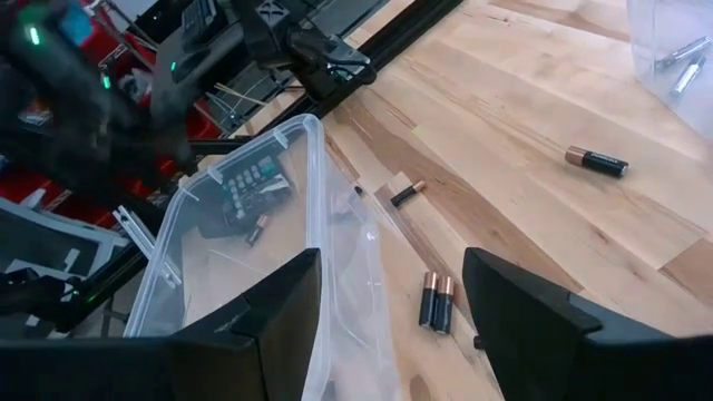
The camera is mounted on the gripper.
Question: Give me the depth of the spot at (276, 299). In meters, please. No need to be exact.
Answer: approx. 0.07 m

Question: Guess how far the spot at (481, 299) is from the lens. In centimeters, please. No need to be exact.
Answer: approx. 9 cm

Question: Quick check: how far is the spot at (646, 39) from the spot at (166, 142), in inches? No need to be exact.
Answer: approx. 20 in

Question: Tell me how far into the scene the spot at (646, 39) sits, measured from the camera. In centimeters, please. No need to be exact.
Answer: approx. 33 cm

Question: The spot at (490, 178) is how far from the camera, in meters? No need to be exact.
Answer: approx. 0.37 m

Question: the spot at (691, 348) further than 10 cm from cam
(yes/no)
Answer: no

